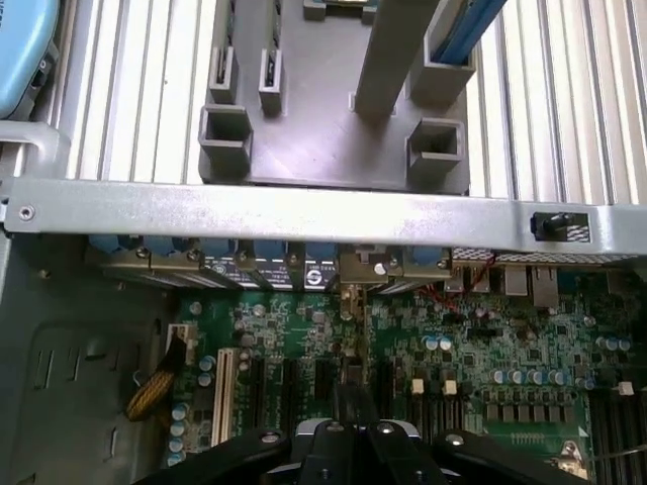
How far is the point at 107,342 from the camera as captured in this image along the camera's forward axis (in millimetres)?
183

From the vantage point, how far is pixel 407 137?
1.026ft

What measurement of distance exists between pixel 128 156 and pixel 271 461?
270mm

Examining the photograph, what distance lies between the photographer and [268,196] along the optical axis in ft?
0.401

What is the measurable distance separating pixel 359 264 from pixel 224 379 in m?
0.136

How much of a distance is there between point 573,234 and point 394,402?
6.74 inches

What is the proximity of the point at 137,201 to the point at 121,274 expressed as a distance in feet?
0.230

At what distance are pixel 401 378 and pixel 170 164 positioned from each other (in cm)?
22.7

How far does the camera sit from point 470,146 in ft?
1.051

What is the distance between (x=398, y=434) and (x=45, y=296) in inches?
4.93

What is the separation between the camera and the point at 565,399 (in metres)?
0.264

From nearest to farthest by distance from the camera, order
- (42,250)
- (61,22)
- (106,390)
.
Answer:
(42,250) < (106,390) < (61,22)

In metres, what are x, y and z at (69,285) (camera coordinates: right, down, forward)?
(-0.097, 0.015, 0.150)

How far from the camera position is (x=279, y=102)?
0.298m

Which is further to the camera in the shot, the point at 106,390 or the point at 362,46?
the point at 362,46

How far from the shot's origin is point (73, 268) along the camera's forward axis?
0.151 metres

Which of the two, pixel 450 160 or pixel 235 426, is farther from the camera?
pixel 450 160

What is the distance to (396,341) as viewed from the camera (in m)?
0.266

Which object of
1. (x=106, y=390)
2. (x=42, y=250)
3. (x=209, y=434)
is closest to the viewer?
(x=42, y=250)

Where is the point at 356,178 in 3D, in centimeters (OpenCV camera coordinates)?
(2.6, -5.2, 30.3)

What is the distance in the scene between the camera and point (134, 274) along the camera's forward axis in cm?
17.6

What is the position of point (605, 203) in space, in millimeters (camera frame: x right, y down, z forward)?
(226, -35, 315)

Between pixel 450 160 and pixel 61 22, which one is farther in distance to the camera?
pixel 61 22
